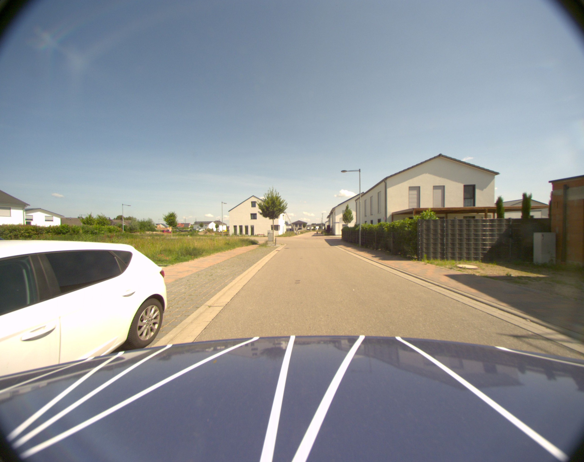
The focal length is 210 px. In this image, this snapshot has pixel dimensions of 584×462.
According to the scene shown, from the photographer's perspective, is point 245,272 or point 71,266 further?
point 245,272

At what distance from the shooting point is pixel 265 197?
22.2 metres

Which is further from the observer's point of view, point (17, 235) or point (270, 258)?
point (17, 235)

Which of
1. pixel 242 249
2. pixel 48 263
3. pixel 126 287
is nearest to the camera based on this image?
pixel 48 263

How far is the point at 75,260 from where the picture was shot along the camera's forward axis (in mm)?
2247

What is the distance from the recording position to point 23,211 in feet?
107

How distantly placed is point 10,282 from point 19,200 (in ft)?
172

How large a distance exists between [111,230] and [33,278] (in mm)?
42135

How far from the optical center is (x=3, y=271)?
5.37ft

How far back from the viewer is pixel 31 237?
24392mm

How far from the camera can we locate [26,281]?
5.48 feet

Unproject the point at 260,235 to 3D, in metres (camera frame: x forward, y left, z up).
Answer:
(48.13, 7.71, -0.48)

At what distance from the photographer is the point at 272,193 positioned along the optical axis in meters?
22.0

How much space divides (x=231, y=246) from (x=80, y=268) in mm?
16496

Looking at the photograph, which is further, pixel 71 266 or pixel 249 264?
pixel 249 264

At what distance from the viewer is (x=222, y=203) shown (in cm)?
3406

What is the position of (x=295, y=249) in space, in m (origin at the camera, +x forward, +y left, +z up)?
(18.22, -0.17, -1.44)

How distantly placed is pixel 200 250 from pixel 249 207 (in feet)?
119

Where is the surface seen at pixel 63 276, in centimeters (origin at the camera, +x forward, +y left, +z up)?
(203, 228, -42)

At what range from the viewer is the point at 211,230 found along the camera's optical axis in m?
52.2

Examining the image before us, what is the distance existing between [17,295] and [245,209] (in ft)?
158

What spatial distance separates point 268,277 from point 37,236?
3219 cm

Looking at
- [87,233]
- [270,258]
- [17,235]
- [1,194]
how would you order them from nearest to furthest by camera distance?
1. [270,258]
2. [17,235]
3. [87,233]
4. [1,194]
